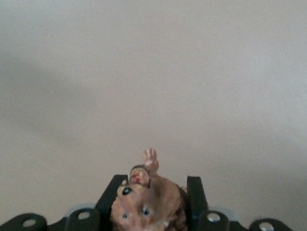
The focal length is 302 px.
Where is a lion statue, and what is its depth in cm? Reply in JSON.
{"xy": [148, 219], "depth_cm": 10.8}
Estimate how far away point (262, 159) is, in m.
0.463
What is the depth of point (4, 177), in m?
0.450
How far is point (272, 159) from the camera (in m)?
0.464
